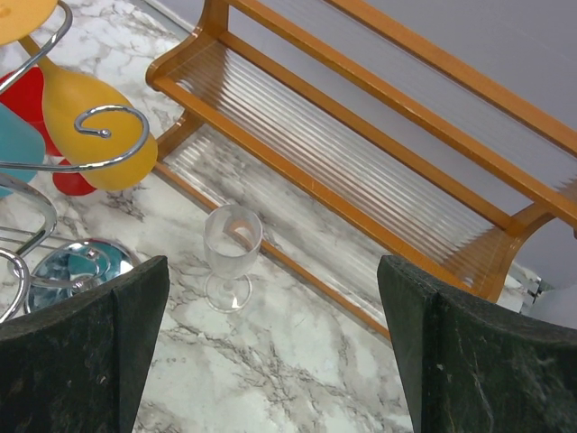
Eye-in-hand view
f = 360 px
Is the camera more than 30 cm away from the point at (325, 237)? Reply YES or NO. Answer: YES
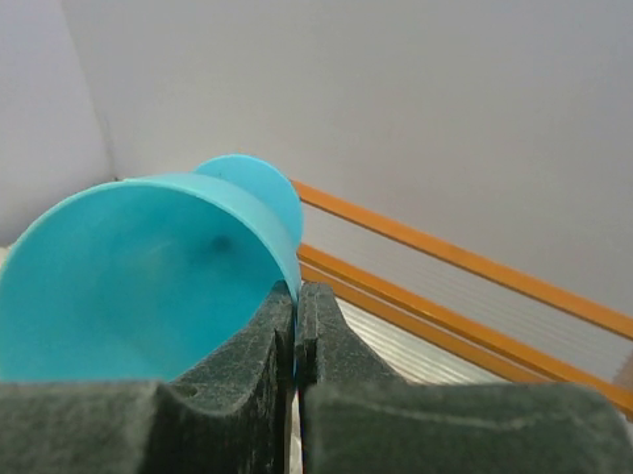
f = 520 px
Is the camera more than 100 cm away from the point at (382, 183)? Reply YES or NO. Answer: NO
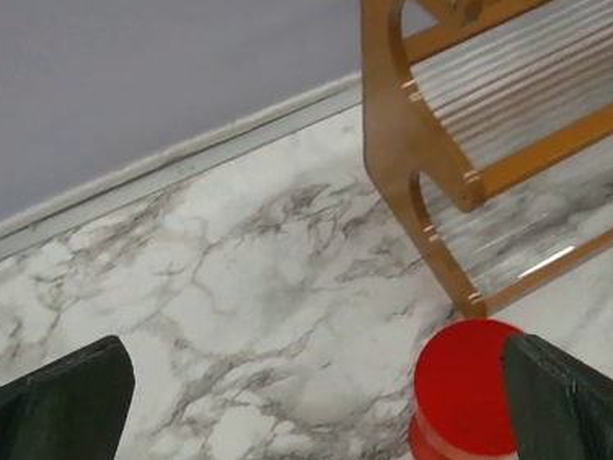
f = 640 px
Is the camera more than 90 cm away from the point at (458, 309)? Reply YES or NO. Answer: NO
